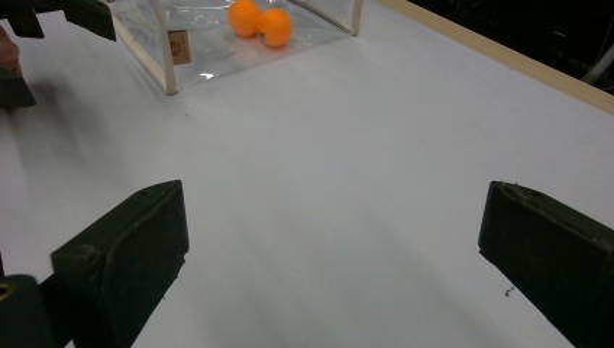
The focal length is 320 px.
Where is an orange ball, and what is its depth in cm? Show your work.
Location: (274, 25)
Opposite edges: (262, 36), (289, 17)
Apparent size = √((289 − 262)² + (36 − 17)²) = 33 px
Real size ≈ 3.7 cm
Distance = focal length × real size ÷ apparent size = 320 × 3.7 ÷ 33 = 35.9 cm
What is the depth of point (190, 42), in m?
0.370
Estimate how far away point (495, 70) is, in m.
0.372
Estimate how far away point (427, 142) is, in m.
0.281
